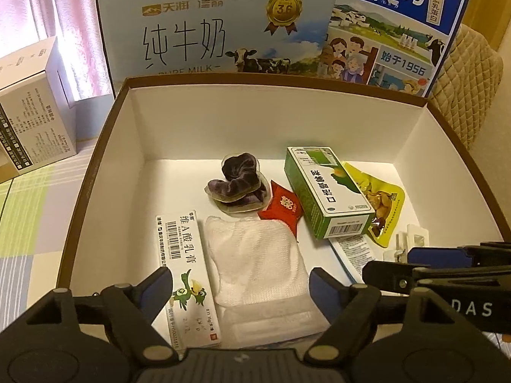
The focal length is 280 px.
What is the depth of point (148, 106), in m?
0.264
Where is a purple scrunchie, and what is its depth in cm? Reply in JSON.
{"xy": [238, 182], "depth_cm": 26.8}
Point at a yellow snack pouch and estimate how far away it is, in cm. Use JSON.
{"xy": [382, 201], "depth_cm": 29.4}
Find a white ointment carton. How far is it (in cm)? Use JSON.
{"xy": [189, 266], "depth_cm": 23.0}
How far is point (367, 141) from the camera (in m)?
0.324
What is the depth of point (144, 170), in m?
0.316
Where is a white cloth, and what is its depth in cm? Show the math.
Pixel: (257, 262)
Endpoints: (212, 284), (306, 269)
Apparent size = √((306 - 212)² + (284 - 269)²) = 95 px
True size ≈ 8.1 cm
Distance = focal length × true size / apparent size = 280 × 8.1 / 95 = 23.9 cm
